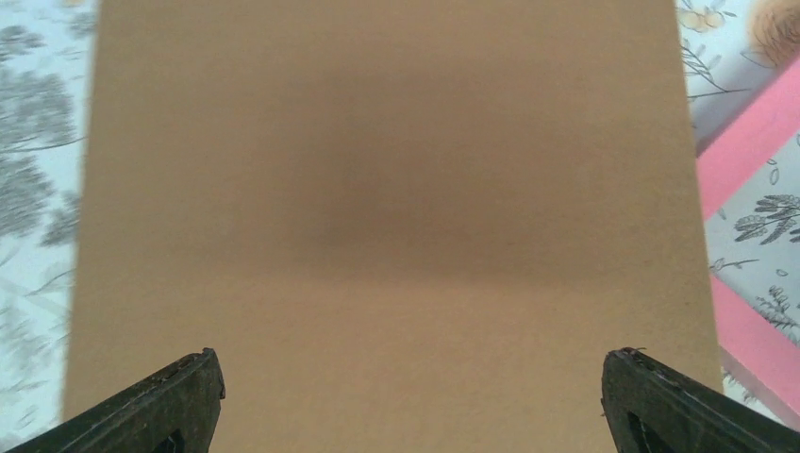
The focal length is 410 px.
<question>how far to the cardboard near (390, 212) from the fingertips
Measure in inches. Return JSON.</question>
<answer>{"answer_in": 4.5}</answer>
